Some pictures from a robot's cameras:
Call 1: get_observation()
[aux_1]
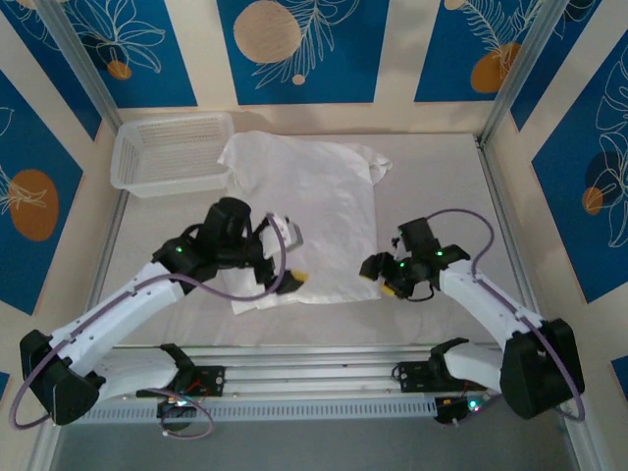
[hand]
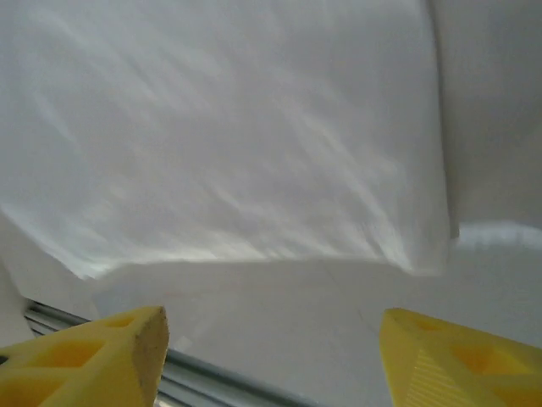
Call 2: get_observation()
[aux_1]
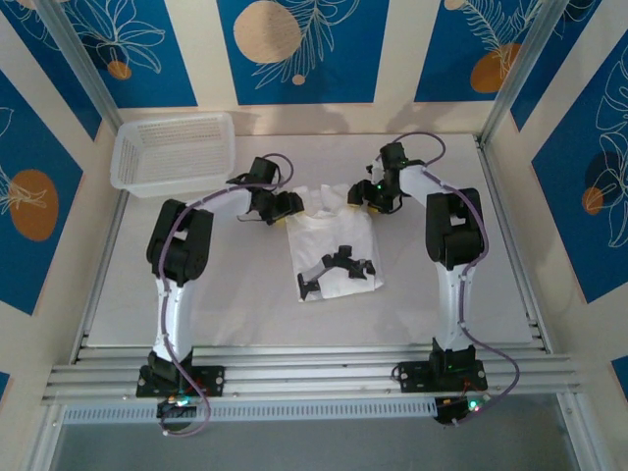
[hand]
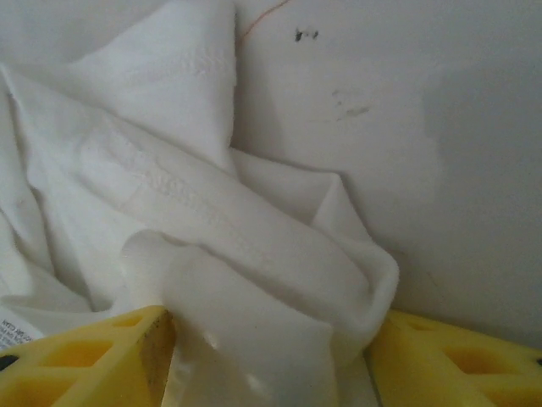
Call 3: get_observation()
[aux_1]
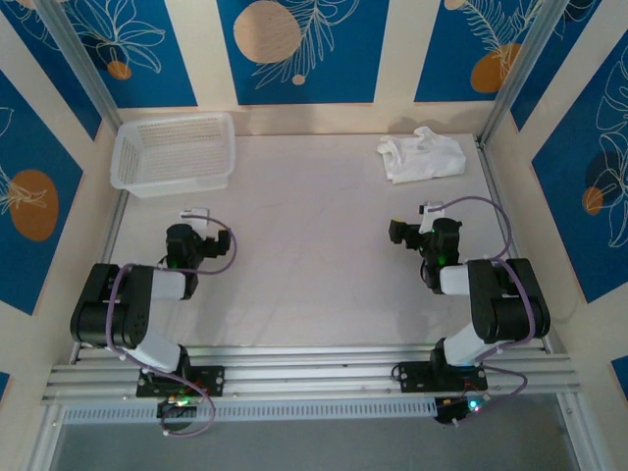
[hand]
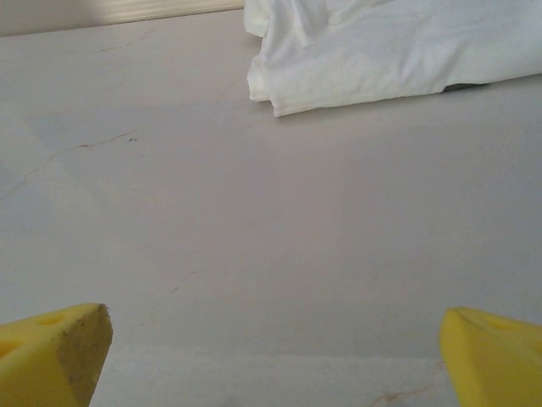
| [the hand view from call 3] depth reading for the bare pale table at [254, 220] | 19.5cm |
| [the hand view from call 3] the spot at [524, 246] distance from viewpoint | 16.2cm |
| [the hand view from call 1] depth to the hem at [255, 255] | 19.9cm |
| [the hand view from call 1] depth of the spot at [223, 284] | 23.0cm |
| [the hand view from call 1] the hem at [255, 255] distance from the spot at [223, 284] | 4.6cm |
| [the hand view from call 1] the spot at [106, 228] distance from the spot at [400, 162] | 26.7cm |
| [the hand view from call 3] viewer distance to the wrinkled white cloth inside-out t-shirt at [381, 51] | 23.2cm |
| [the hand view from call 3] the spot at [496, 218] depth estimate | 17.3cm |
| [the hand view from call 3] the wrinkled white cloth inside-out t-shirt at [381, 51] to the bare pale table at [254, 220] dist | 15.0cm |
